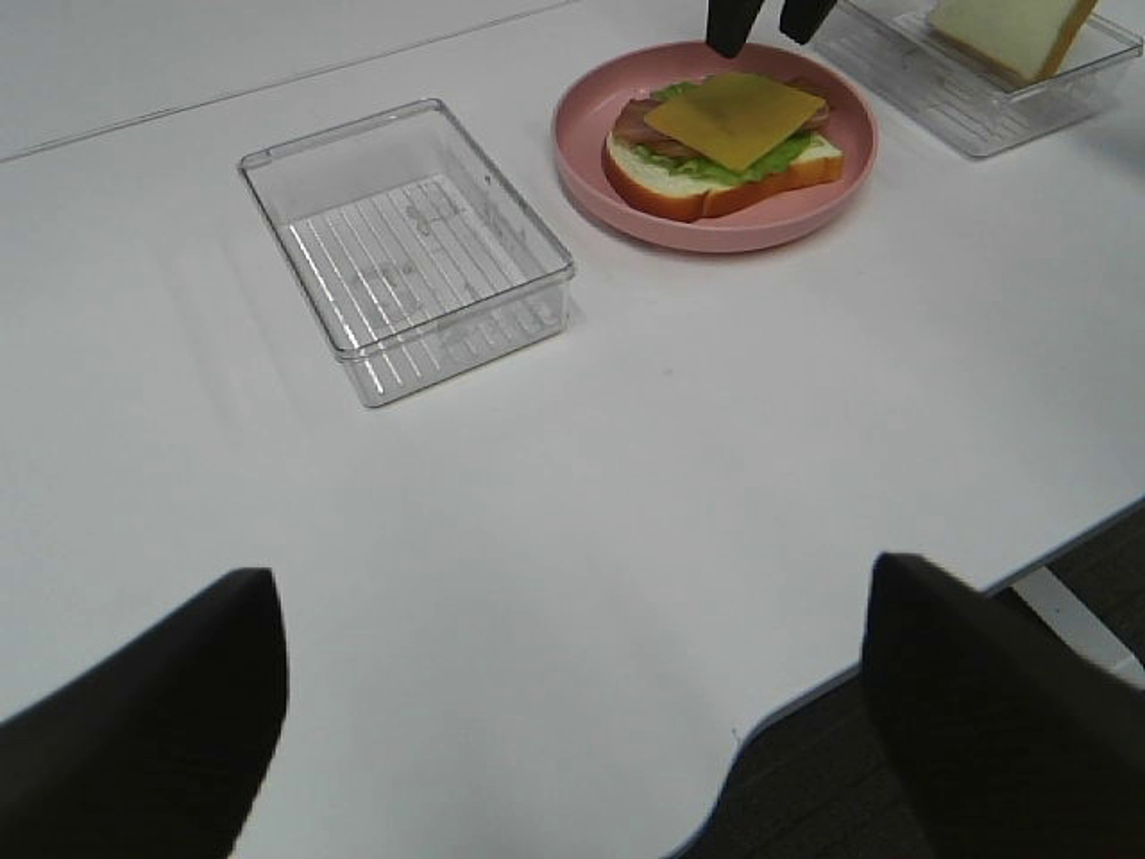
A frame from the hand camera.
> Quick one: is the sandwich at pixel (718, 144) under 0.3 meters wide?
yes
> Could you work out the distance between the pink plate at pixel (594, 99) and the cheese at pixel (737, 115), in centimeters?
11.0 centimeters
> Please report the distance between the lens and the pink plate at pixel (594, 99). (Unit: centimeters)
62.3 centimeters
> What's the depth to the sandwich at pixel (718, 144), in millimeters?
552 millimeters
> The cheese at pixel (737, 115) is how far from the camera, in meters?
0.567 meters
